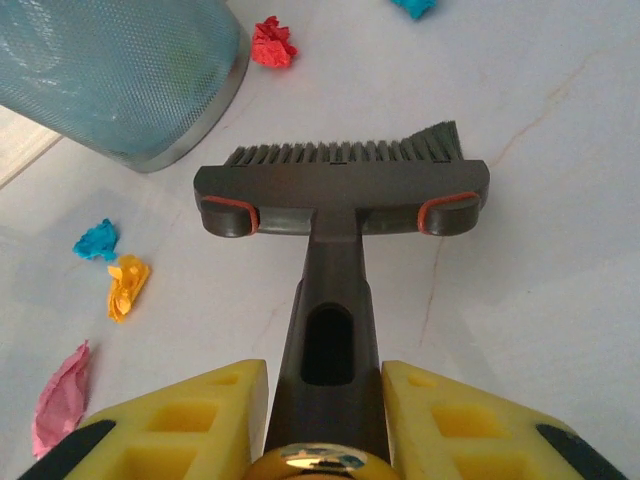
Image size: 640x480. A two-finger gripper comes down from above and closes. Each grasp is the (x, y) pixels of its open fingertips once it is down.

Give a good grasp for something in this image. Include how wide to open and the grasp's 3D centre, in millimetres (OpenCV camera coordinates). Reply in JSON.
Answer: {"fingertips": [[267, 86], [302, 14]], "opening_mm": 85, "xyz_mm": [-31, -179, 369]}

